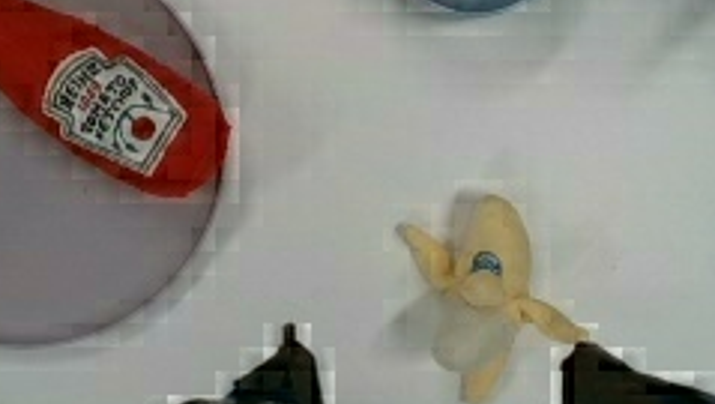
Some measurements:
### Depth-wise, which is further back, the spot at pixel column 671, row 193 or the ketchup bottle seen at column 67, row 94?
spot at pixel column 671, row 193

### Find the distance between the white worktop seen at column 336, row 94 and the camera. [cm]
54.8

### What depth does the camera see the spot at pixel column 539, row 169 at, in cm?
56.6

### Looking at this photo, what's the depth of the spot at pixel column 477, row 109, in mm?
561

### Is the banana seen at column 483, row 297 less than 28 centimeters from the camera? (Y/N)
N.

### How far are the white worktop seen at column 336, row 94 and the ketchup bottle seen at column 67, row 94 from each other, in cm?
15.6

